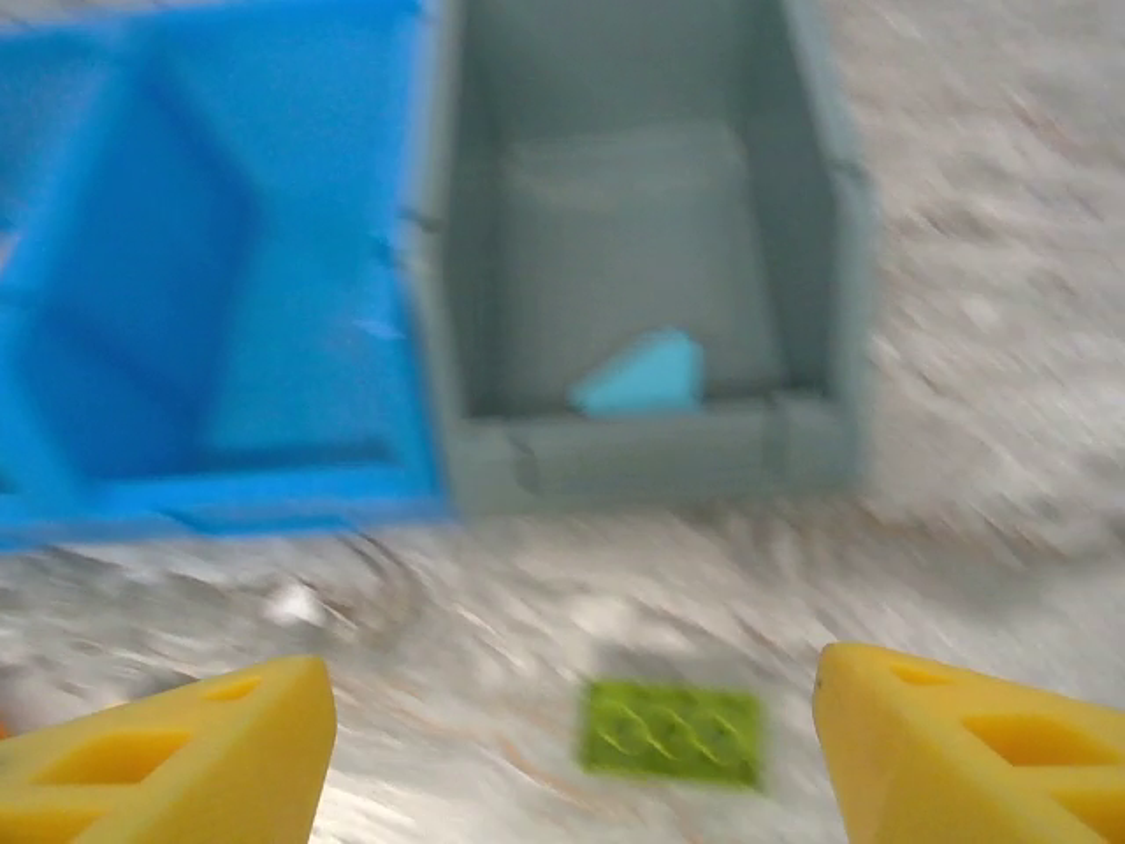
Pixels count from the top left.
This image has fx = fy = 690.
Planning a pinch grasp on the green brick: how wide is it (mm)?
31
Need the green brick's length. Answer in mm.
62
